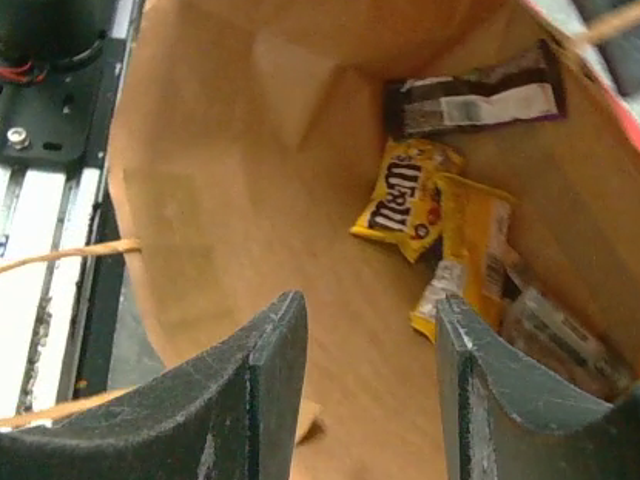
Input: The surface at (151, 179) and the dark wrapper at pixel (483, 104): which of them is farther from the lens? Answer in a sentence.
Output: That's the dark wrapper at pixel (483, 104).
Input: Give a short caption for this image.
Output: Gripper reaching into a paper bag of snacks
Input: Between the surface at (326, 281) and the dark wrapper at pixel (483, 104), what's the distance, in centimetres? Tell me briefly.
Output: Somewhere around 19.2 cm.
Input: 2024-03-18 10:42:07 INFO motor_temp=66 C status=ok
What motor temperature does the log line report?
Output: The log line reports a motor temperature of 66 C.
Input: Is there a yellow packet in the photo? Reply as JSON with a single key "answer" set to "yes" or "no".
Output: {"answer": "yes"}
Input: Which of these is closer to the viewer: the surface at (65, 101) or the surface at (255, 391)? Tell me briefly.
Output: Looks like the surface at (255, 391).
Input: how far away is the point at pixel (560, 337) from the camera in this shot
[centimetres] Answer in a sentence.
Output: It's about 38.1 cm away.
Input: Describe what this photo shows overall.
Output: A gripper with two dark fingers is reaching into an open brown paper bag with a handle. Inside the bag are several packaged snacks, including yellow packets and a dark wrapped item. Some metal rails and dark machine parts are visible outside the bag on the left.
